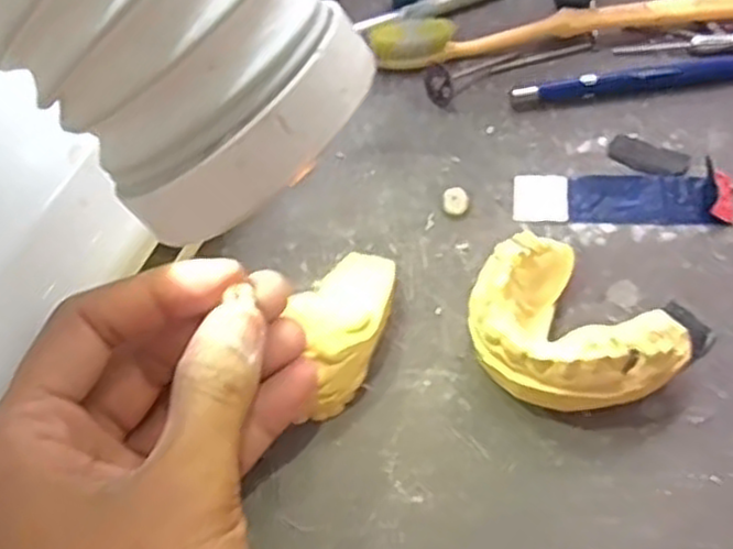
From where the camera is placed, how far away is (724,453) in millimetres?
250

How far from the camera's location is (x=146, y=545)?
6.40 inches

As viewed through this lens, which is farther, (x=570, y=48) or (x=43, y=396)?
(x=570, y=48)

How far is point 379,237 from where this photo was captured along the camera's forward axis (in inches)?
11.97

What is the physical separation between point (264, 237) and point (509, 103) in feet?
0.38

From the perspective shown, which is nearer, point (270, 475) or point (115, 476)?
point (115, 476)

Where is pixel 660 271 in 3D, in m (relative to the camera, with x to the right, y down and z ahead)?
(0.100, -0.001, 0.290)

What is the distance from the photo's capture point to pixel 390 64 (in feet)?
1.16

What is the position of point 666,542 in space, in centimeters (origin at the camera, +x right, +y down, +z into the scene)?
(8.5, 7.6, 23.4)

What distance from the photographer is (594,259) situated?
0.967 feet

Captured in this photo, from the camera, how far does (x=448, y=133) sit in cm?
33.4

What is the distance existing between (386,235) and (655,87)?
129 mm

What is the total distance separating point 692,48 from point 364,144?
0.14 m

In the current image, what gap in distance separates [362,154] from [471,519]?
6.02 inches

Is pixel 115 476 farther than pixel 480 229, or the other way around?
pixel 480 229

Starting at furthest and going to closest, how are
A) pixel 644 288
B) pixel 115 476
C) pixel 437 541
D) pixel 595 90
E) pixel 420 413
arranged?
1. pixel 595 90
2. pixel 644 288
3. pixel 420 413
4. pixel 437 541
5. pixel 115 476

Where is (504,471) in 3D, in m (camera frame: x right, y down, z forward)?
(0.041, 0.059, 0.247)

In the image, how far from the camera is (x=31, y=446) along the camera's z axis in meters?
0.18

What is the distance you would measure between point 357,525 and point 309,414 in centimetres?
3.9

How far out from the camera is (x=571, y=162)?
32.1 cm

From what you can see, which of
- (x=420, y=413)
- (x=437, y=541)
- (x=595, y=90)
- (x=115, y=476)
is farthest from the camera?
(x=595, y=90)

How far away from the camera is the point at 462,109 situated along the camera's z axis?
343 mm

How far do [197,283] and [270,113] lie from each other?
7.1 centimetres
